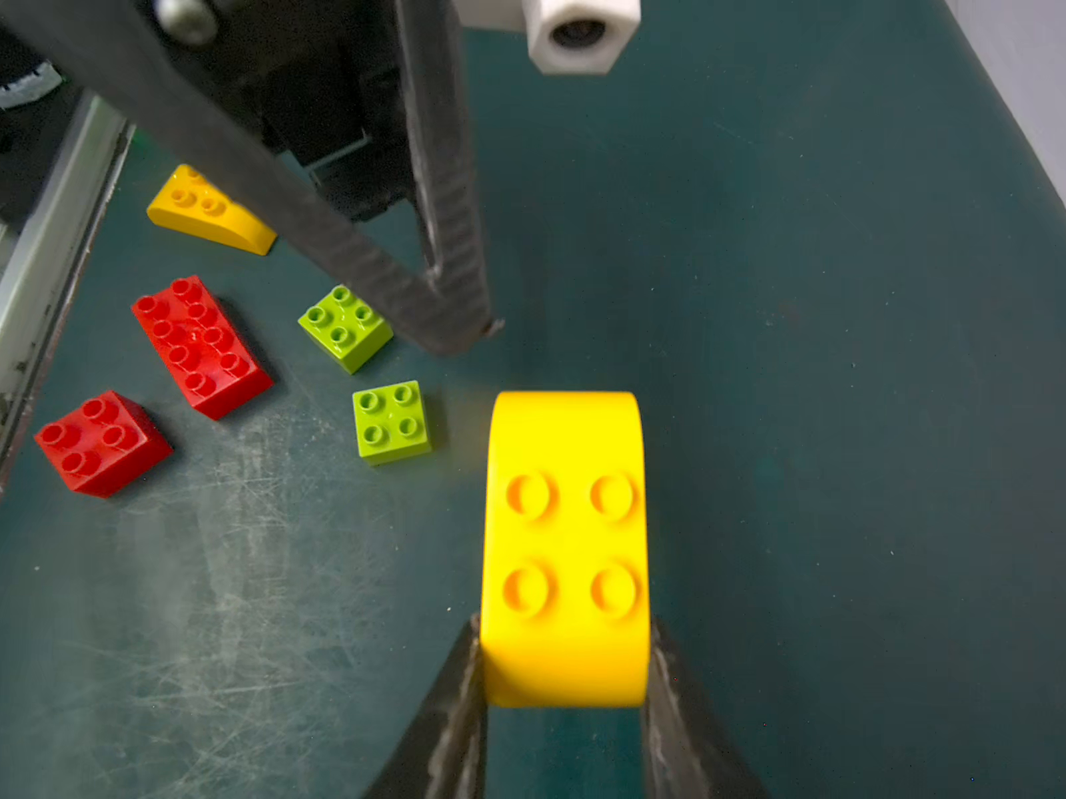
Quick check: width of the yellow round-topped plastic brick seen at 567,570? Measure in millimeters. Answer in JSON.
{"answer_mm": 31}
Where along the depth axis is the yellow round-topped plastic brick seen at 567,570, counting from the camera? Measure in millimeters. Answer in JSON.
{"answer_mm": 86}
